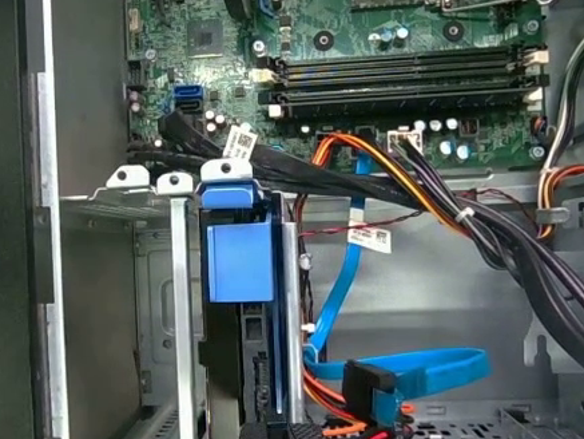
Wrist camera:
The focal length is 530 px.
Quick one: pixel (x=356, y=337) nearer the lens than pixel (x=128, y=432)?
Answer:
nope
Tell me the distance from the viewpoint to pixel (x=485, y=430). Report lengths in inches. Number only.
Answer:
12.1
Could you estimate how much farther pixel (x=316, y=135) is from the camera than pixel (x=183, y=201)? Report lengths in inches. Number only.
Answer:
4.7
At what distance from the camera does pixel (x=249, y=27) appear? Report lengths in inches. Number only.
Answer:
12.7
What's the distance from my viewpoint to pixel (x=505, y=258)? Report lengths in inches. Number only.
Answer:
9.9
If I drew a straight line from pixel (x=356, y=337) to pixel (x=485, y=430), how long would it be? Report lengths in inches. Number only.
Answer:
3.5
